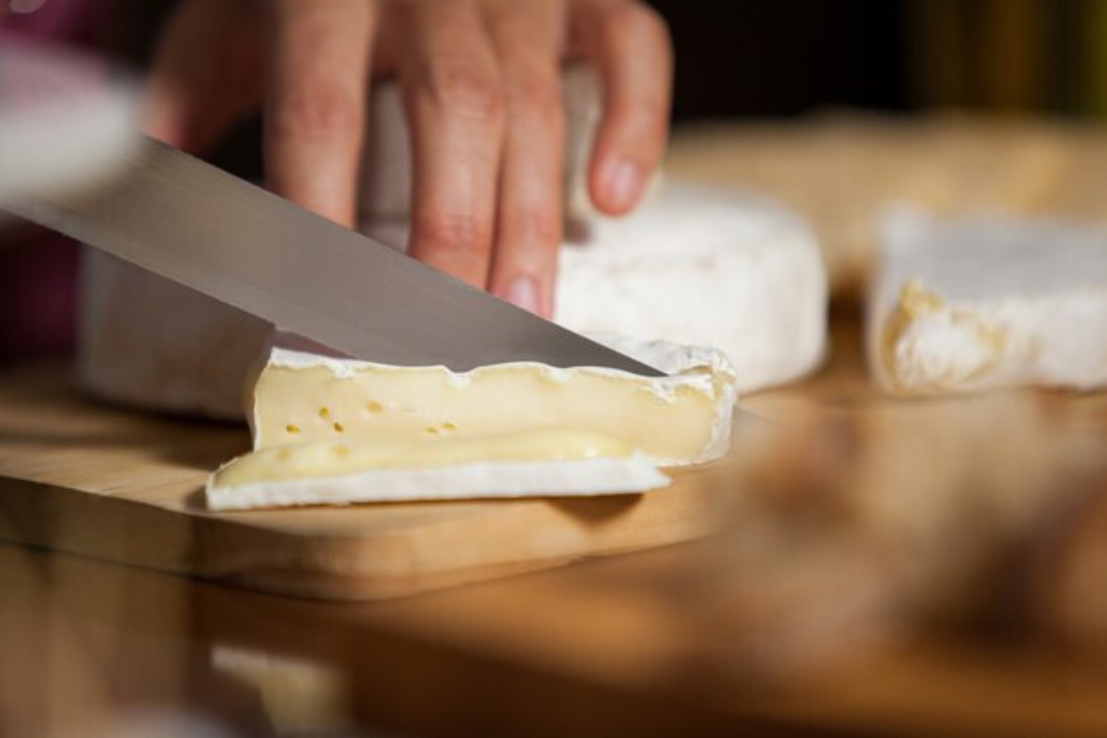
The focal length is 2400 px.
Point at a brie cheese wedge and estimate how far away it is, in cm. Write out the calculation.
Location: (473, 427)
Endpoints: (211, 480), (731, 413)
Size in pixels = √((731 - 211)² + (480 - 413)²) = 524 px
True size ≈ 10.0 cm
Distance from the camera = focal length · true size / size in pixels = 2400 · 10.0 / 524 = 45.8 cm
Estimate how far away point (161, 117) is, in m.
0.57
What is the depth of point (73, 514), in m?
0.46
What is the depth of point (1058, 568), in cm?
36.3
